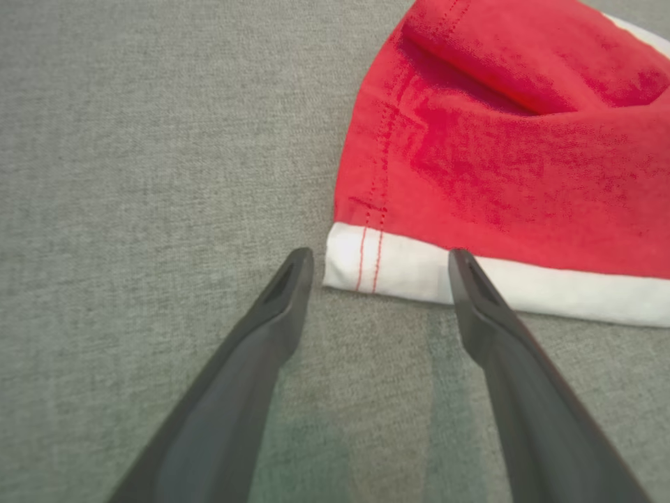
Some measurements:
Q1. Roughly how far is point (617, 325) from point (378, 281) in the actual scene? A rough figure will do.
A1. roughly 9 centimetres

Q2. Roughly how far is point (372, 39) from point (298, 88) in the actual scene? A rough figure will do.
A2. roughly 5 centimetres

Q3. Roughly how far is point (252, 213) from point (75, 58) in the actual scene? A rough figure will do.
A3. roughly 11 centimetres

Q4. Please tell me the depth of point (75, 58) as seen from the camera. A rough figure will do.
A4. It's about 14 centimetres away.

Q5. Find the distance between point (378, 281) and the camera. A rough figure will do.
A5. Estimated at 11 centimetres.

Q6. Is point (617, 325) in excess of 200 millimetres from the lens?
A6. No

